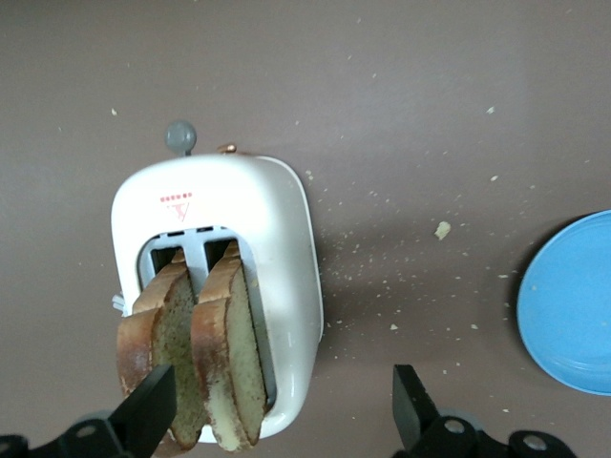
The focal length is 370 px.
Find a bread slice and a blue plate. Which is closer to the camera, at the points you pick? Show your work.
Bread slice: pixel (223, 343), depth ≈ 19.7 cm
Blue plate: pixel (565, 288), depth ≈ 39.1 cm
Compare the depths: 19.7 < 39.1
Closer: bread slice
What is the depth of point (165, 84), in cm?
40.7
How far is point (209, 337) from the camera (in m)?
0.196
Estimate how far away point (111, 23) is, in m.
0.403
